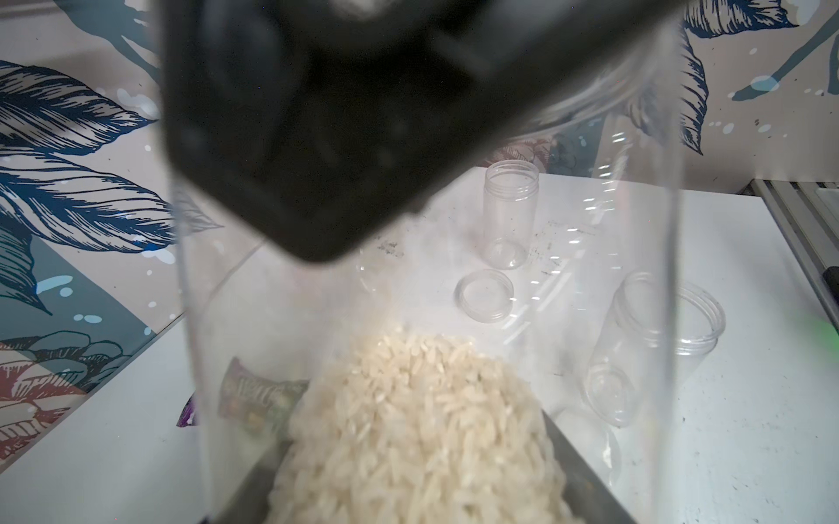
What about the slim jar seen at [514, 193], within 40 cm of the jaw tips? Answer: Yes.
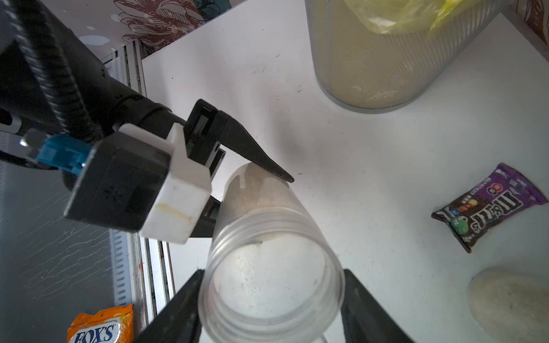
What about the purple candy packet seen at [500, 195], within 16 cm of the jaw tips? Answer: No.
